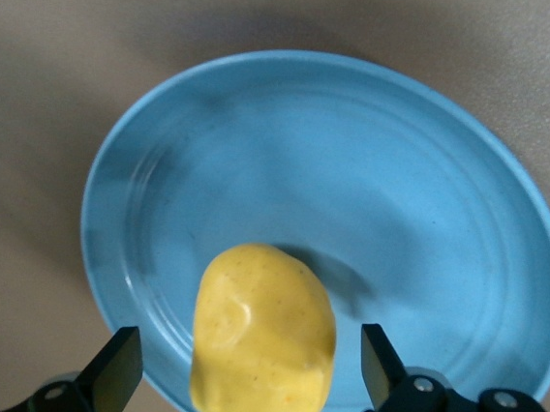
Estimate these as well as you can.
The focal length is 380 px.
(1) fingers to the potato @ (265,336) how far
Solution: I'd put it at 3.1 centimetres.
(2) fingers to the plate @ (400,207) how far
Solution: I'd put it at 8.3 centimetres.
